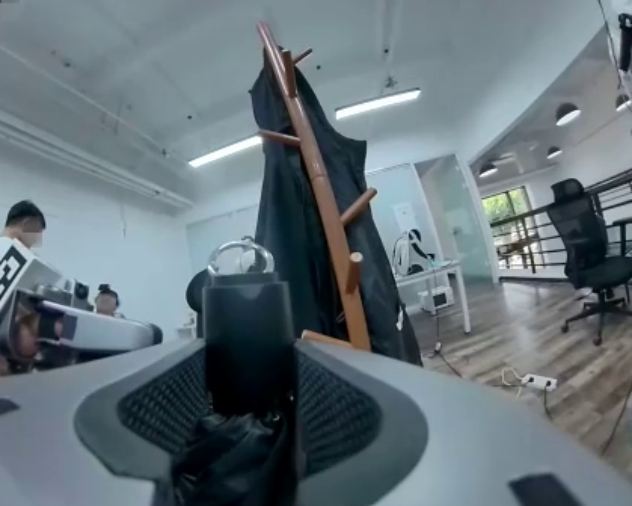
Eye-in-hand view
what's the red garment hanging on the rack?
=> The garment hanging there is black, not red, and looks like a coat or gown.
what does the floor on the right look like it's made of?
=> wood or wood-look planks
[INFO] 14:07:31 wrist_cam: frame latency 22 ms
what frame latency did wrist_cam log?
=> 22 ms
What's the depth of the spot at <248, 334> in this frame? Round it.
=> 9 cm
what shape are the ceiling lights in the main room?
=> They're long, thin straight bars.
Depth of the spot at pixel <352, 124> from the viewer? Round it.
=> 375 cm
